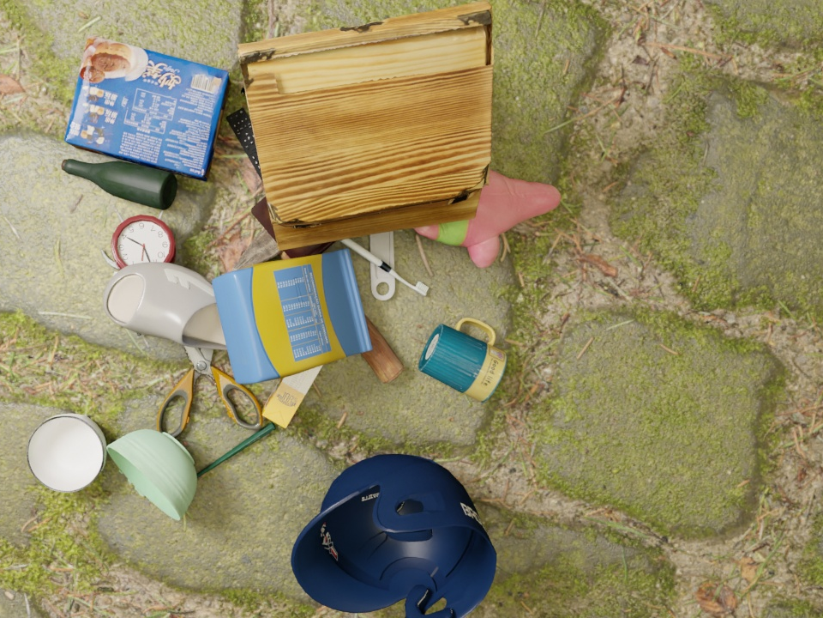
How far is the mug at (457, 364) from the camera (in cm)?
117.0
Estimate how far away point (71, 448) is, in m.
1.145
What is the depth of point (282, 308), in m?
1.047
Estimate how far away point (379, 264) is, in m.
1.151
